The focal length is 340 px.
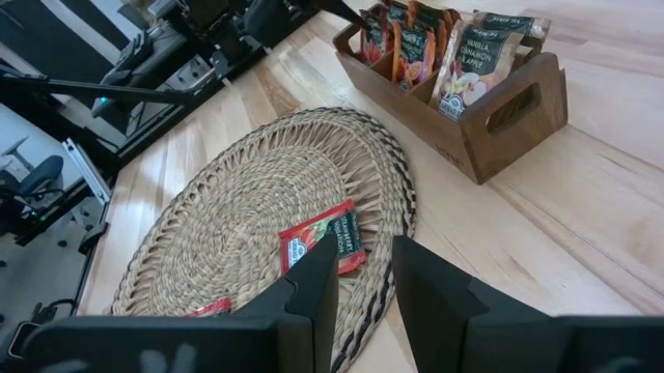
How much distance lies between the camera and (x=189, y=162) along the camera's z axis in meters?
0.545

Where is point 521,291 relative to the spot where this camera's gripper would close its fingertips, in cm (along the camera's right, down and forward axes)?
(9.5, 4.0, 7.8)

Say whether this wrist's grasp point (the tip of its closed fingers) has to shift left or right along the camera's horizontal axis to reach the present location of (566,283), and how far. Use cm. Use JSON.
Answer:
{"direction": "right", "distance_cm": 11.4}

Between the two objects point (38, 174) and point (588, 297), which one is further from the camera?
point (38, 174)

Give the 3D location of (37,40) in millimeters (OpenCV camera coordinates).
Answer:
(-2808, -1401, 3177)

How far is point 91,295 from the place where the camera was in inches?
17.36

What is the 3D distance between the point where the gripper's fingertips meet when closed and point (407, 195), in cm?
16.6

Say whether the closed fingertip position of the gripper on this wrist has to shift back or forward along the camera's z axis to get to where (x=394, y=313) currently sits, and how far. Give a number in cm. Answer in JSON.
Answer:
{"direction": "forward", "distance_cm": 10.7}

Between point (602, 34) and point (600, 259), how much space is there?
0.671 feet

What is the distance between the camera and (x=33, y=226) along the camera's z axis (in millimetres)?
736

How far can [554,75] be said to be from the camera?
204 millimetres

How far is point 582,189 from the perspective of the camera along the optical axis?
0.675ft

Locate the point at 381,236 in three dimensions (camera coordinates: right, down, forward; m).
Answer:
(0.036, 0.036, 0.253)

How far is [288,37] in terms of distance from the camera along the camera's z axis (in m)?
0.677

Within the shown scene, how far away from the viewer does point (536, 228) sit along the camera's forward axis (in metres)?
0.205

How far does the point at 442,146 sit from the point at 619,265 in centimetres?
13.4

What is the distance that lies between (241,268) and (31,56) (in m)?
4.166

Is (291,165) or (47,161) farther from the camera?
(47,161)

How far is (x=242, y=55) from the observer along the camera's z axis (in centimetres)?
68.6

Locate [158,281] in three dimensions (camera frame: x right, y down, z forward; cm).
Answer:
(-19.2, 10.2, 36.7)

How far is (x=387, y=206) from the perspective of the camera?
267mm

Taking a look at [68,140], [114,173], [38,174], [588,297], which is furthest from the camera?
[38,174]

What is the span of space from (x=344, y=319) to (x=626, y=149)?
20.7 cm

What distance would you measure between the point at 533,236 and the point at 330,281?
17.5 centimetres

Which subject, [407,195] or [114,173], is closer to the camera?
[407,195]

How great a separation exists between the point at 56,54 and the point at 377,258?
4291mm

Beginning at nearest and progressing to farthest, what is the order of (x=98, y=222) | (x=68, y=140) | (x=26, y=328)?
(x=26, y=328) → (x=98, y=222) → (x=68, y=140)
